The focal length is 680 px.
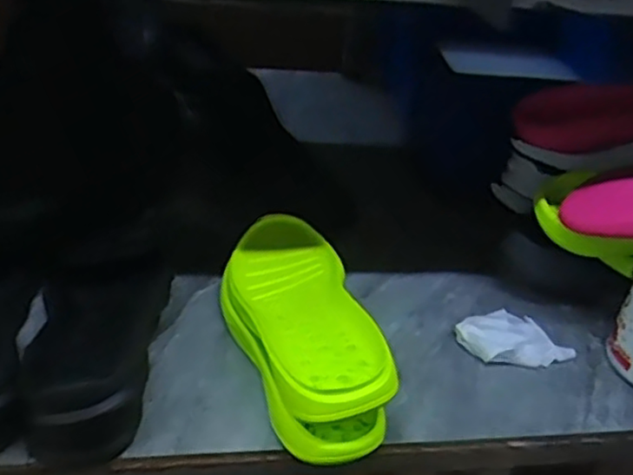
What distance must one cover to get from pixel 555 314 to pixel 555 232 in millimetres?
109

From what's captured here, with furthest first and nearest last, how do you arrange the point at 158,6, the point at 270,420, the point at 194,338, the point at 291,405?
the point at 158,6 > the point at 194,338 > the point at 270,420 > the point at 291,405

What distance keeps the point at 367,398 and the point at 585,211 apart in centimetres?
30.3

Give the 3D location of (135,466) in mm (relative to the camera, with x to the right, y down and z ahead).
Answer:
(-144, 183, 542)

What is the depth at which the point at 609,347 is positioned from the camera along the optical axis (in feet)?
2.200

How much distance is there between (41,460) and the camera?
1.721ft

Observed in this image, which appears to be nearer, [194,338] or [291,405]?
[291,405]

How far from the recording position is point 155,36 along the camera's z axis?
3.354ft

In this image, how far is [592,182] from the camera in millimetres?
664

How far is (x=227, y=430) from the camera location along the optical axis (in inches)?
22.10

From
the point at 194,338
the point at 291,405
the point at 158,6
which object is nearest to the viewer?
the point at 291,405

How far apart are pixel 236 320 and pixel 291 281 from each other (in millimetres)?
64

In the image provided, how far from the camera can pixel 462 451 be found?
590 mm

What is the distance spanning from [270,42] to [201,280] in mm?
584

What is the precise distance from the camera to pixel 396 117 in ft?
3.484

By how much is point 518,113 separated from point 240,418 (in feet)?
1.811

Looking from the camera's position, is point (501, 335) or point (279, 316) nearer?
point (279, 316)

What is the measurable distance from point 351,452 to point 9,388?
256 mm

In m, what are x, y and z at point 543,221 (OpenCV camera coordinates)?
(0.226, -0.016, 0.677)

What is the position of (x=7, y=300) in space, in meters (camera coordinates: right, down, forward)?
(-0.262, 0.053, 0.578)

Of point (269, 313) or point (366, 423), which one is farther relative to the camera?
point (269, 313)

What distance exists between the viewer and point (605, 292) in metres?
0.721

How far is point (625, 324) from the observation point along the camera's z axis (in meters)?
0.642
